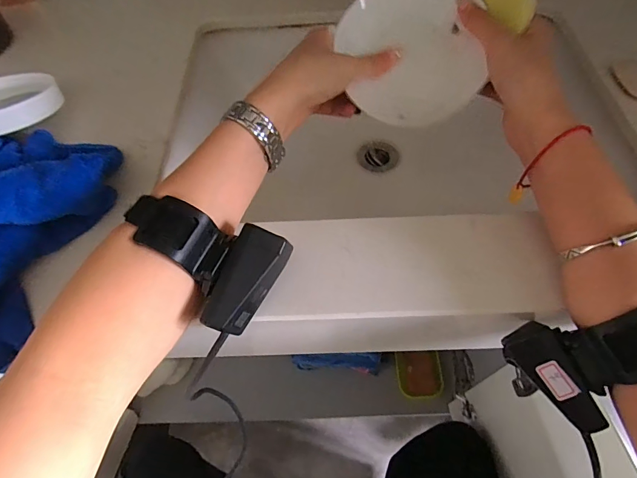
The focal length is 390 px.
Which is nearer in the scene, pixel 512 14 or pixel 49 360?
pixel 49 360

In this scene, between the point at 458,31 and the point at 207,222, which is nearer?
the point at 207,222

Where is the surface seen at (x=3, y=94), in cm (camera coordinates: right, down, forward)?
(-30.7, -14.1, 39.0)

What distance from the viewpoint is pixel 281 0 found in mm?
496

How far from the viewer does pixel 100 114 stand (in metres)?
0.38

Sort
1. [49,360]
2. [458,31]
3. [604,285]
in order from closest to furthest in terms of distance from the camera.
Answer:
[49,360] < [604,285] < [458,31]

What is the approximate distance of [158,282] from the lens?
0.767 feet

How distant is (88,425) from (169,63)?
374mm

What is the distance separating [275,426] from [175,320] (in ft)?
2.86

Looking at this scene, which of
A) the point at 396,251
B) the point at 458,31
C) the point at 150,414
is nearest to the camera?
the point at 396,251

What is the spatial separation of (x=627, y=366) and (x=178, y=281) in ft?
0.87

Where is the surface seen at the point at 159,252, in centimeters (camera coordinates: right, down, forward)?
(-9.5, 0.8, 23.5)

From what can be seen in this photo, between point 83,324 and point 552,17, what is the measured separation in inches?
22.13

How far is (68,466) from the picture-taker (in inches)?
7.16

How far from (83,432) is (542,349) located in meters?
0.27

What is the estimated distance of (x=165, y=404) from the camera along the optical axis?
2.549 ft

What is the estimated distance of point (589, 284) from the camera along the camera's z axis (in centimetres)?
23.4

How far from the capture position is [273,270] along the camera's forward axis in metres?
0.25

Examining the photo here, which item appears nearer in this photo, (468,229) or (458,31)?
(468,229)

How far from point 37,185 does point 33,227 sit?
0.100ft

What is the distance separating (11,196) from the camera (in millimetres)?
275

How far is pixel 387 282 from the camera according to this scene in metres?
0.28

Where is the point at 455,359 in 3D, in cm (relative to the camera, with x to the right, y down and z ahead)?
(24.2, 21.4, 66.8)
